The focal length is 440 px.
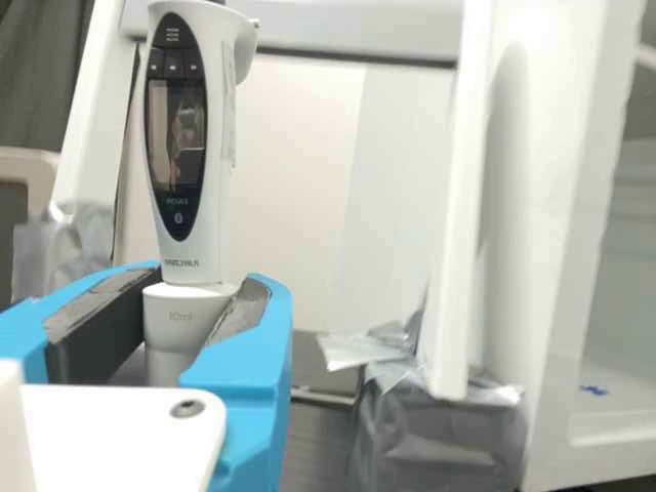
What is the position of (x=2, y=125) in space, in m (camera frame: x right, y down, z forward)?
(-0.667, -0.244, 0.914)

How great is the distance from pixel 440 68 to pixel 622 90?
0.12m

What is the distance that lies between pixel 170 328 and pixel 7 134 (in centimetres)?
104.5

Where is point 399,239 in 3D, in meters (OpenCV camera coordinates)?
(0.070, -0.007, 0.463)

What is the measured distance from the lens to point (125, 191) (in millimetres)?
1162

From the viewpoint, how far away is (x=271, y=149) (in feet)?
3.52

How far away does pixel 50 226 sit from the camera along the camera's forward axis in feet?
1.00

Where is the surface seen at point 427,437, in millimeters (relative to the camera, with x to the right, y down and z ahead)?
(60, 120, 281)

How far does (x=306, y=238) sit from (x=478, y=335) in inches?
29.20

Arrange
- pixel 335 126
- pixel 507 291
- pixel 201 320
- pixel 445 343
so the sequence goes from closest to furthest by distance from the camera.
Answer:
1. pixel 201 320
2. pixel 445 343
3. pixel 507 291
4. pixel 335 126

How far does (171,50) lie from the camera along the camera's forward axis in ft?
0.35

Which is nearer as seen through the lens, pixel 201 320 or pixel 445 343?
pixel 201 320

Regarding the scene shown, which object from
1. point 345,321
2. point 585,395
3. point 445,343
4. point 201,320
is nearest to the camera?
point 201,320

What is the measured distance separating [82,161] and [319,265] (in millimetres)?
766

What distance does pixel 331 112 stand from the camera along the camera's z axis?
1.04m

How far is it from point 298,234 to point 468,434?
2.688 feet

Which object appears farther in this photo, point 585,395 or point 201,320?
point 585,395

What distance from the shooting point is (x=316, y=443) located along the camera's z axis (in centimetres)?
43.4

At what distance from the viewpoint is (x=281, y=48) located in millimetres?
334

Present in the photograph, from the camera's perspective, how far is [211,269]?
12.1 cm

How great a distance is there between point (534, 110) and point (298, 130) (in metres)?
0.79

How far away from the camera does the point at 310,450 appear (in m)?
0.42

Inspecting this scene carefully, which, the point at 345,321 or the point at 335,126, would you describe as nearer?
the point at 345,321
